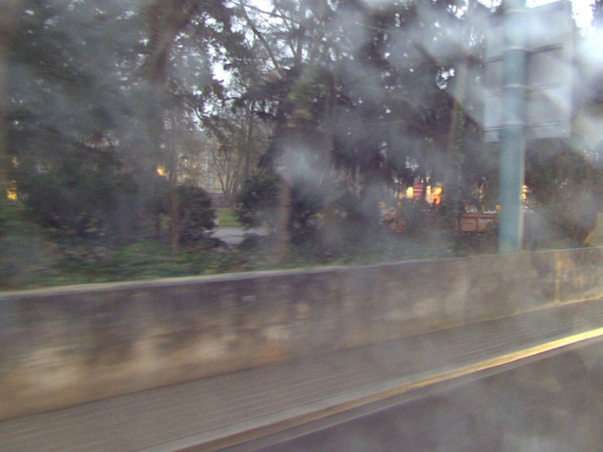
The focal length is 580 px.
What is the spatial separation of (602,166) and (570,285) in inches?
264

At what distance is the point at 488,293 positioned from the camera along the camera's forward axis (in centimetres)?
705

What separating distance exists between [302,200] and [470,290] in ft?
24.1

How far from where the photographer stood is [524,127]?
8270 millimetres

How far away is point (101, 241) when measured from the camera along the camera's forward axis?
13.9 metres

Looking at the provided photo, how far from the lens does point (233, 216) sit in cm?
1447

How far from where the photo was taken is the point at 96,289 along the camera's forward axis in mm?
5960

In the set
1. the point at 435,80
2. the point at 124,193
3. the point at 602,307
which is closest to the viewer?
the point at 602,307

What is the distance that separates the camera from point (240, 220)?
14.8 m

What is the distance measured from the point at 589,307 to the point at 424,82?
23.9 ft

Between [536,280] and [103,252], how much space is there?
781cm

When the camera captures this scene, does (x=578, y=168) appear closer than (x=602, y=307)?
No

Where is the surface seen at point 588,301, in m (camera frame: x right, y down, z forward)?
(4.25, 1.08, 8.47)

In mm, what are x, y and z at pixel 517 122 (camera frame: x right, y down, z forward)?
(3128, -1446, 8213)

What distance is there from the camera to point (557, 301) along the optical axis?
805 cm

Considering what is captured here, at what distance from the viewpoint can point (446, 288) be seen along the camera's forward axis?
6.54 metres

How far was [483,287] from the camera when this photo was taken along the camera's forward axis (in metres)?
6.96

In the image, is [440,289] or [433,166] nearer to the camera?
[440,289]

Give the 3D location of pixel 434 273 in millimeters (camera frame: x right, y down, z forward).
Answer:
(1481, 510, 6414)

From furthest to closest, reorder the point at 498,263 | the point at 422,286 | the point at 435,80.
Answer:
the point at 435,80
the point at 498,263
the point at 422,286

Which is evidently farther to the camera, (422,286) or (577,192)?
(577,192)

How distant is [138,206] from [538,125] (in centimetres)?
815

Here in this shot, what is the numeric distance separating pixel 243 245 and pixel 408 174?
6617 millimetres
